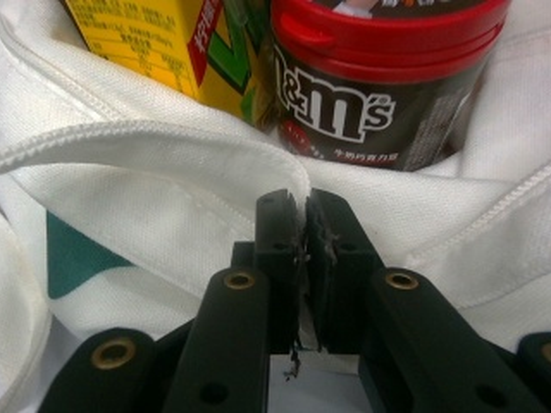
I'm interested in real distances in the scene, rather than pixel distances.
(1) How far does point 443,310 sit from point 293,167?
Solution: 46 mm
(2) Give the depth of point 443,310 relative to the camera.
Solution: 62 mm
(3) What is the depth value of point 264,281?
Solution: 68 mm
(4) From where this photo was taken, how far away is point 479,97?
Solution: 128 mm
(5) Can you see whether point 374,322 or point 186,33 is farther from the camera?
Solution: Point 186,33
